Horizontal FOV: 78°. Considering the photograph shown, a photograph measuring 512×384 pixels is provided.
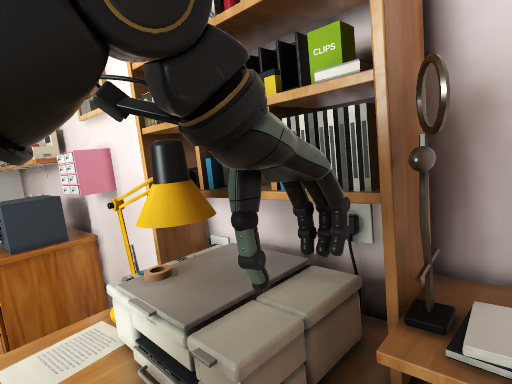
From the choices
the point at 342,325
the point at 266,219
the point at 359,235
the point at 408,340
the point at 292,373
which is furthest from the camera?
the point at 266,219

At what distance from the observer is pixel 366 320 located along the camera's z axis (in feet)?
2.13

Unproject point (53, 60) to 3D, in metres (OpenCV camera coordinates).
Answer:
(-0.089, -0.058, 0.139)

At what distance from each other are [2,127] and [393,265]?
0.44m

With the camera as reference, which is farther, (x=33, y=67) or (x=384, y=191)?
(x=384, y=191)

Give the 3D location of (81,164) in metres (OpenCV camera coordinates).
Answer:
(-0.727, -0.115, 1.308)

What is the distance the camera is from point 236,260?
0.67 m

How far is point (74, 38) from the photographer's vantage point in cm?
13.9

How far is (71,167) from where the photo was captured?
1.31 m

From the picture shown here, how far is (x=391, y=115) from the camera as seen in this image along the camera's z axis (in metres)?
0.41

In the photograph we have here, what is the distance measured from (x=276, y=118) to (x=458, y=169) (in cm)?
43.8

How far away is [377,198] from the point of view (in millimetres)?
436

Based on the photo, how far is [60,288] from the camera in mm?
1546

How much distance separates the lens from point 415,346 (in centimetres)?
37.7

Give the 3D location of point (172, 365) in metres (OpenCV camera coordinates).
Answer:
(-0.134, 0.279, 0.505)

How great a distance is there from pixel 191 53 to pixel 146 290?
500 mm

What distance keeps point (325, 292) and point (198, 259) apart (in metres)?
0.31

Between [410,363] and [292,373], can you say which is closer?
[410,363]

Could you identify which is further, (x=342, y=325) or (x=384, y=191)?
(x=342, y=325)

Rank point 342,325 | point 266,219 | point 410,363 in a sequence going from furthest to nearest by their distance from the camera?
point 266,219 → point 342,325 → point 410,363

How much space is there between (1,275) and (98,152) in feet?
2.27

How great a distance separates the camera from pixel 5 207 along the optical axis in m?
1.41

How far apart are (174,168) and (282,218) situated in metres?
0.33
